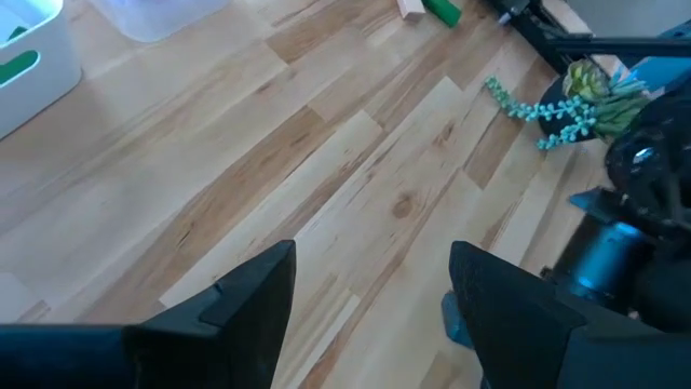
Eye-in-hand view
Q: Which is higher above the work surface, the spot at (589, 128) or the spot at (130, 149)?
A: The spot at (589, 128).
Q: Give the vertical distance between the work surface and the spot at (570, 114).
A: 5.7cm.
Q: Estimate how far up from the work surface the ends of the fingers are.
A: 22.0cm.
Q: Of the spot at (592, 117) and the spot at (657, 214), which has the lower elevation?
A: The spot at (592, 117).
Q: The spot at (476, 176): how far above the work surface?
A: 0.0cm.
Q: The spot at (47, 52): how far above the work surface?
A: 5.6cm.
